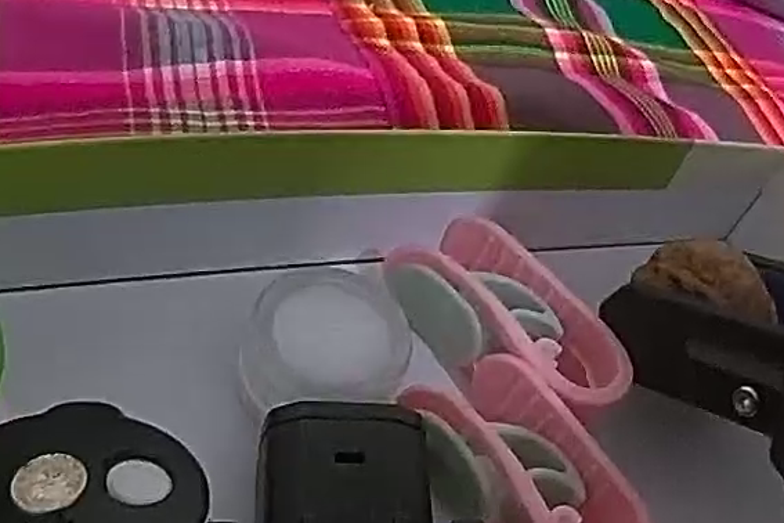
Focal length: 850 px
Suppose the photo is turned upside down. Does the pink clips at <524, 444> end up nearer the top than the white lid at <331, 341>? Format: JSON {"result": "yes"}
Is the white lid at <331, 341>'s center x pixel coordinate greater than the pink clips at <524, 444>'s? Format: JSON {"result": "no"}
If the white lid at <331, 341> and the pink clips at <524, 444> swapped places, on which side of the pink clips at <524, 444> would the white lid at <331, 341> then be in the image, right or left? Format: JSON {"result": "right"}
